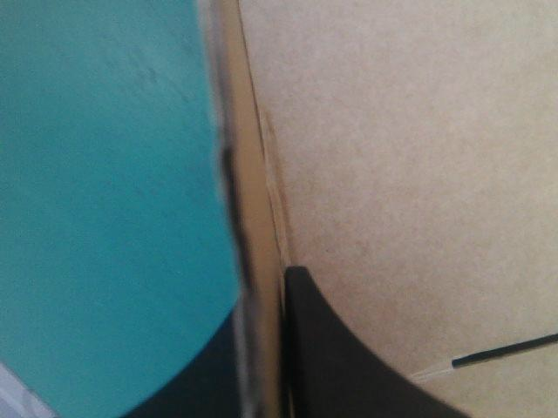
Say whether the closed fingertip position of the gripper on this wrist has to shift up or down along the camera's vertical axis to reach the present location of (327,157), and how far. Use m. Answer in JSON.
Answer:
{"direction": "up", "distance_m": 0.047}

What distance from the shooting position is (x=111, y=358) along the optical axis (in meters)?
0.340

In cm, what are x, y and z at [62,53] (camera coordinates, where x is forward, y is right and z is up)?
(25.5, -12.5, 7.9)

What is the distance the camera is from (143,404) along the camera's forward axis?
0.062m

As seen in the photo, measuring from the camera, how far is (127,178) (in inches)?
10.63

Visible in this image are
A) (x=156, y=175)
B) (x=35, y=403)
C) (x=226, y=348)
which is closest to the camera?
(x=226, y=348)

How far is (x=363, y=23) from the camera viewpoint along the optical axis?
191 millimetres

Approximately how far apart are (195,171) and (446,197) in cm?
13.6

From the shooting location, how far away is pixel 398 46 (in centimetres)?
18.9

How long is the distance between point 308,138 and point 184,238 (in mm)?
107

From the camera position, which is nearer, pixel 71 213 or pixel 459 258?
pixel 459 258

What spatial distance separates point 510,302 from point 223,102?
17.3cm

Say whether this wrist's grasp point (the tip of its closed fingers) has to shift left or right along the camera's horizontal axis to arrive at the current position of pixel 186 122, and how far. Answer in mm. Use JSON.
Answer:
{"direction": "left", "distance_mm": 51}

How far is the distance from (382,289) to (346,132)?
87 millimetres

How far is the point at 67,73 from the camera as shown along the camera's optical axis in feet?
0.850

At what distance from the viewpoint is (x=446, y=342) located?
0.226 meters

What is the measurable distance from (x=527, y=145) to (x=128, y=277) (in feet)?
0.825

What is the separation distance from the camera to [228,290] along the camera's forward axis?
27.1 cm

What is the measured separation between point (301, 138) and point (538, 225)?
0.114m

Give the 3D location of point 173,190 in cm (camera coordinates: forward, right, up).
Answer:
(26.0, -6.1, -0.2)

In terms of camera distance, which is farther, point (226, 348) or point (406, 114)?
point (406, 114)

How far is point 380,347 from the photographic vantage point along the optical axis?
24.1 cm

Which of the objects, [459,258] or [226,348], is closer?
[226,348]

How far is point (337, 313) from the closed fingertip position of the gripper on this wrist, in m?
0.134

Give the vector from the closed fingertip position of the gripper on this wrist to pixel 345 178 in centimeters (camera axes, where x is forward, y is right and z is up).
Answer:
(9.7, 3.4, 3.6)

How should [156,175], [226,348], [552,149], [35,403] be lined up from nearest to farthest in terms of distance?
[226,348], [552,149], [156,175], [35,403]

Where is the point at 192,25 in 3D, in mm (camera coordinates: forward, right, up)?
(220, -42, 82)
